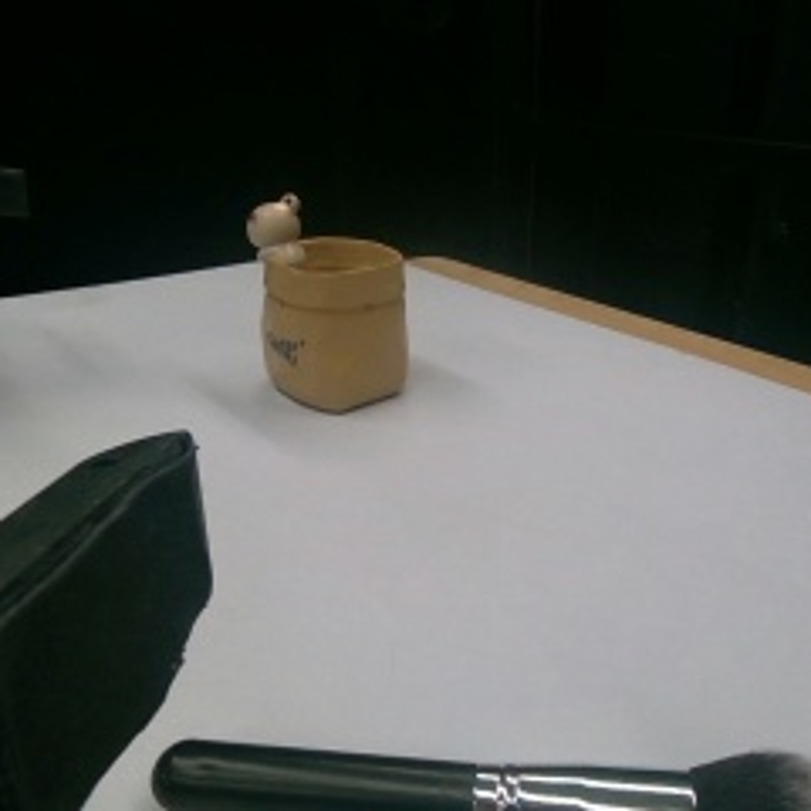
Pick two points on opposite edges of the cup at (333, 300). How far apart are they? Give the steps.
Actual span ≈ 7.3 cm
Opposite edges: (264, 309), (402, 292)
Span in the image = √((402 − 264)² + (309 − 292)²) = 139 px
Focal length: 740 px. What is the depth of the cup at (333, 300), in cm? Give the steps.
Depth = focal length × actual span / span in the image = 740 × 7.3 / 139 = 38.9 cm
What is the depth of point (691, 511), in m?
0.316
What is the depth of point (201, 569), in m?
0.079
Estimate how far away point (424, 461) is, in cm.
34.9
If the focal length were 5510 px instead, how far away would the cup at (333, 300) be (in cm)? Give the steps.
Depth = focal length × actual span / span in the image = 5510 × 7.3 / 139 = 289.4 cm
